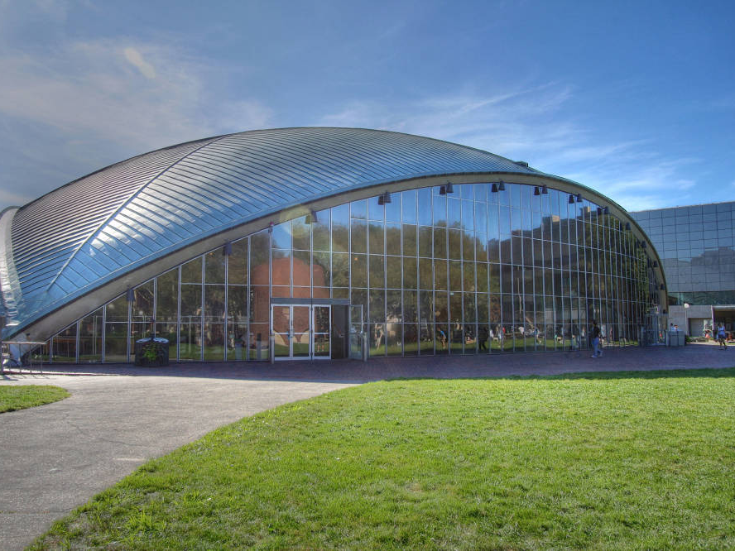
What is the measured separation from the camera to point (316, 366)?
20372 millimetres

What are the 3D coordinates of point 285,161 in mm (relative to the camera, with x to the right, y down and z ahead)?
(-3988, -5563, 26232)

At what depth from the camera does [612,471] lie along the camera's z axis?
5.69 m

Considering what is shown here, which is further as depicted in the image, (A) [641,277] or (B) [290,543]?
(A) [641,277]

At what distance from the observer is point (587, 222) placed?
37547mm

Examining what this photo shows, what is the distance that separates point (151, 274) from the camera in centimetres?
2080

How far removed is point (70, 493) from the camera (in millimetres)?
5152

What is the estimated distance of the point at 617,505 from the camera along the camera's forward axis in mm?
4769

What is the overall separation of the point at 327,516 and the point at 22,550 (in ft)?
7.57

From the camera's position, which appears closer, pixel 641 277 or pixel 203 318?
pixel 203 318

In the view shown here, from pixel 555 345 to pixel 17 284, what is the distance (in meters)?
28.3

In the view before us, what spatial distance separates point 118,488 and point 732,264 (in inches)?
3495

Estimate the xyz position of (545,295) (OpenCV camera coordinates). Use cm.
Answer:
(1076, 122, 3291)

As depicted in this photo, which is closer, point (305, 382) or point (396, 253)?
point (305, 382)

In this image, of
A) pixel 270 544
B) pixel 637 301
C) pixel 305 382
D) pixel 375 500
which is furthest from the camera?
pixel 637 301

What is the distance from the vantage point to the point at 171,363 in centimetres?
2084

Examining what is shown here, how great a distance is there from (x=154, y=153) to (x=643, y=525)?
1362 inches

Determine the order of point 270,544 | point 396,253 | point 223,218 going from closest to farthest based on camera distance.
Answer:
point 270,544 → point 223,218 → point 396,253

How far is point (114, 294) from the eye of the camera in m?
20.3

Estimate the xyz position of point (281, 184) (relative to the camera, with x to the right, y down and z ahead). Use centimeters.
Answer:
(-386, -412, 2416)

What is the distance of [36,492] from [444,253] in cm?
2429

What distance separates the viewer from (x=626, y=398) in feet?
34.3

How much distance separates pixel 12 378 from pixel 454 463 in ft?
47.8
